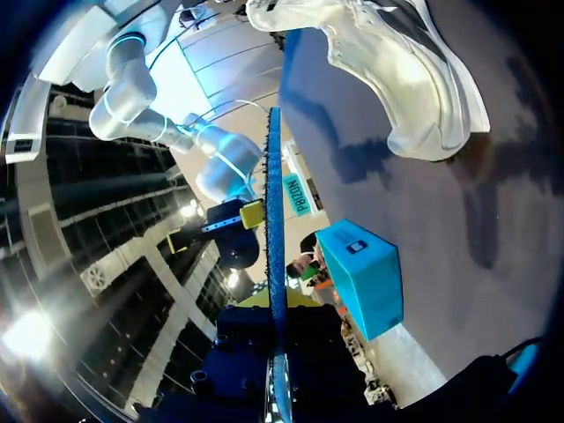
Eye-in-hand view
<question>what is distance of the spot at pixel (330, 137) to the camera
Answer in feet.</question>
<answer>1.7</answer>
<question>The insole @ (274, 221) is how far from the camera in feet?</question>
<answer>0.3</answer>
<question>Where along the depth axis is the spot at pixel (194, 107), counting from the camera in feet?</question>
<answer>4.9</answer>
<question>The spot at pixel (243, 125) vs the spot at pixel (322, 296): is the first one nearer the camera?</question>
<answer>Yes.</answer>
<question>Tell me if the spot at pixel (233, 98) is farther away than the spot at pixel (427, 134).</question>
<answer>Yes.</answer>
